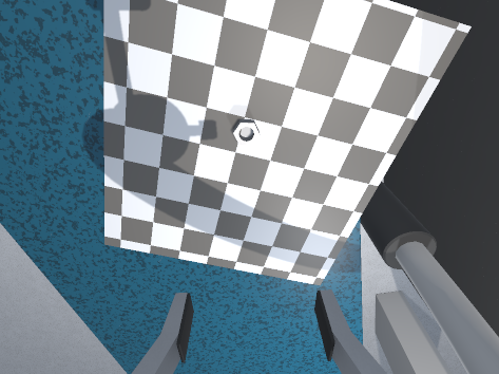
I want to know how far the nut @ 246,140 is from the camera. A rough figure will do. Write numbers in words.
Answer:
Thirty-eight centimetres.
Find the depth of the surface at 7,304. A rough figure will do. Write numbers in words.
Answer:
One hundred sixty-four centimetres.
How much larger is the depth of the surface at 144,256 than that of the surface at 196,144? A rough figure will do. Write numbers in words.
Answer:
Eleven centimetres.
Please report the distance between the lens and the surface at 418,142. A rough figure will do. Write numbers in words.
Answer:
Ninety-one centimetres.
